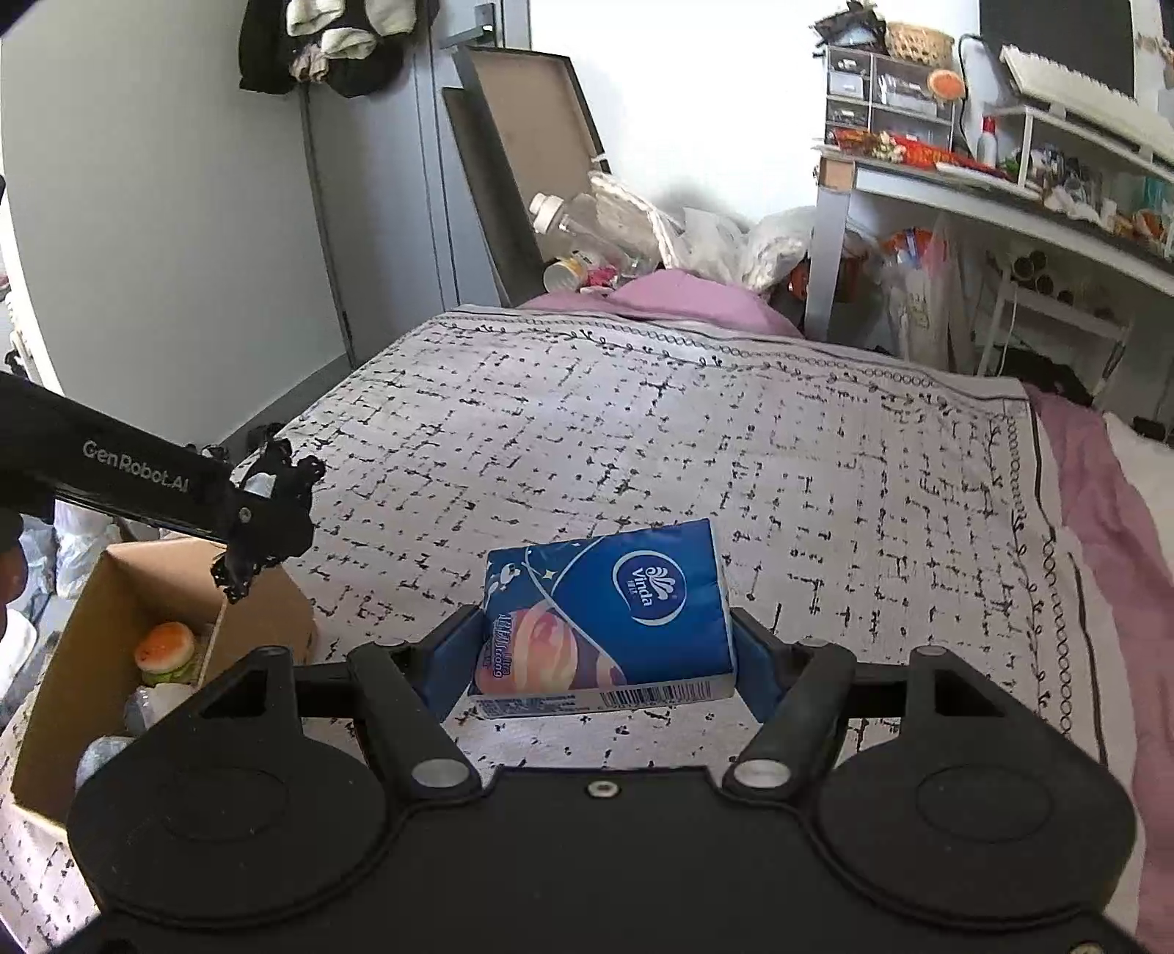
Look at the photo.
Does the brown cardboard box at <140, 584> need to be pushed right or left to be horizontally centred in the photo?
Right.
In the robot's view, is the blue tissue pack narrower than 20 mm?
No.
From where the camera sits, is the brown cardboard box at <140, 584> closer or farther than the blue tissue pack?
Farther.
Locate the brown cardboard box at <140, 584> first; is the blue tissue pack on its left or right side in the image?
Right.
